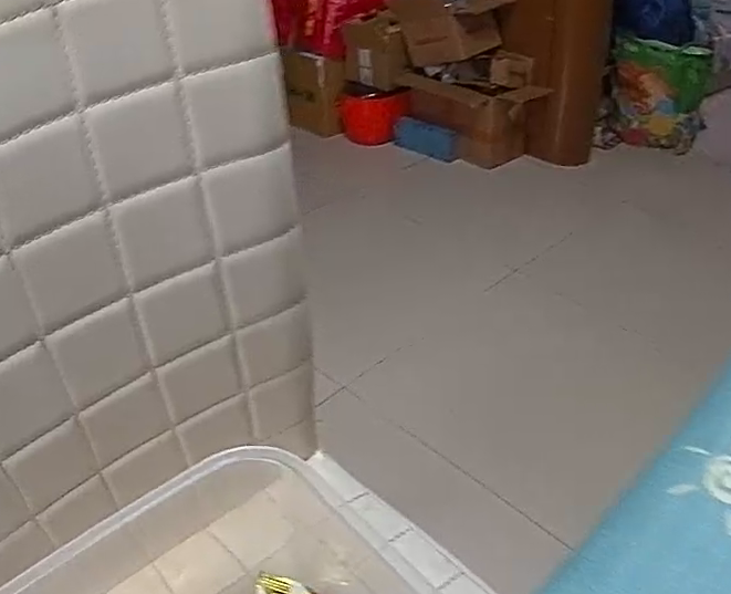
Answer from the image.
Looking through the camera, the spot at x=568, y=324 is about 1.51 m away.
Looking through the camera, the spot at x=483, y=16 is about 1.98 m away.
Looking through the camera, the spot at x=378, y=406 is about 1.32 m away.
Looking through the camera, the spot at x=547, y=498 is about 1.13 m away.
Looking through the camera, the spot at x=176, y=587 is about 0.52 m away.
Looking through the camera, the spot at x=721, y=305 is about 1.60 m away.
